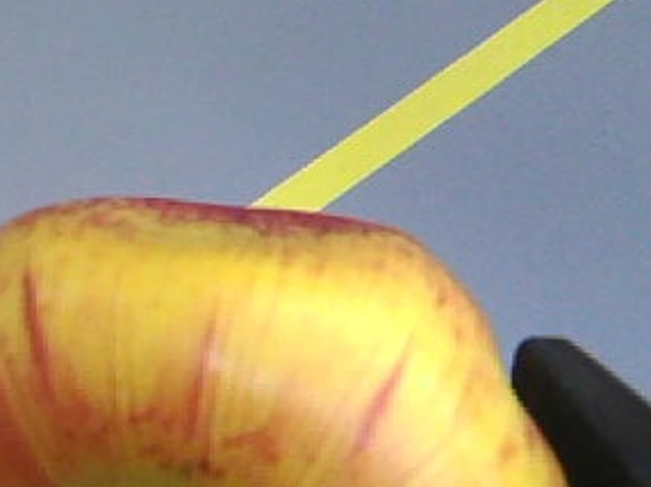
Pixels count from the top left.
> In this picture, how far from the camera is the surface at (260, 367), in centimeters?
9.0 centimeters
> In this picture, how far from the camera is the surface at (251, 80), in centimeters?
136.5 centimeters
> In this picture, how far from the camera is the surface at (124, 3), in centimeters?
141.7 centimeters
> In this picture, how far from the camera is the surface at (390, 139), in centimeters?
133.0 centimeters
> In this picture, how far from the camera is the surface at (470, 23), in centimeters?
140.8 centimeters
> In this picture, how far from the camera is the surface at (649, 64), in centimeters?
138.3 centimeters
